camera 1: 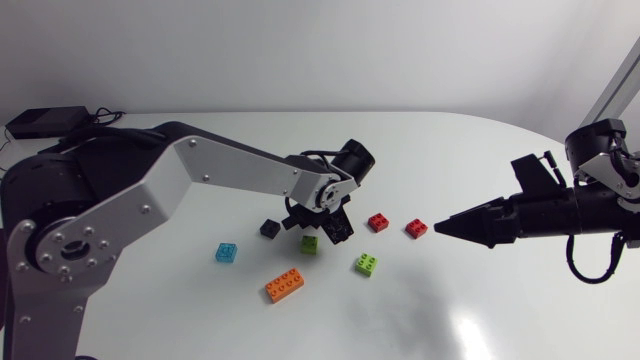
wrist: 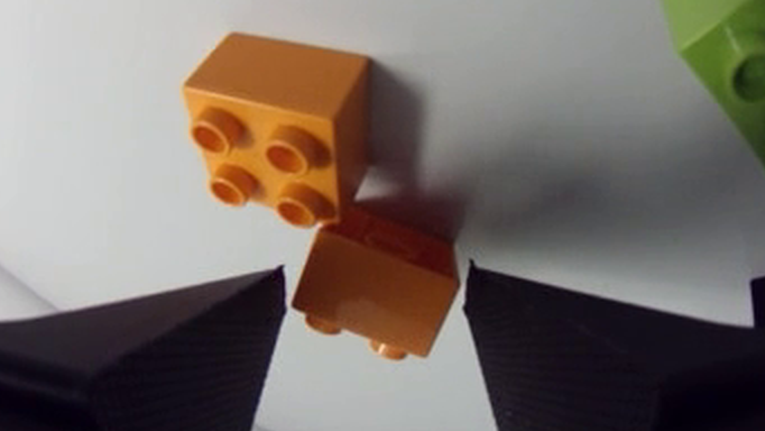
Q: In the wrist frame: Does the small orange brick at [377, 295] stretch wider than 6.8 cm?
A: no
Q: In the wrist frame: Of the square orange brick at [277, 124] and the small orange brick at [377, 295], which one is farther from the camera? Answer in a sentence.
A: The small orange brick is the farther one.
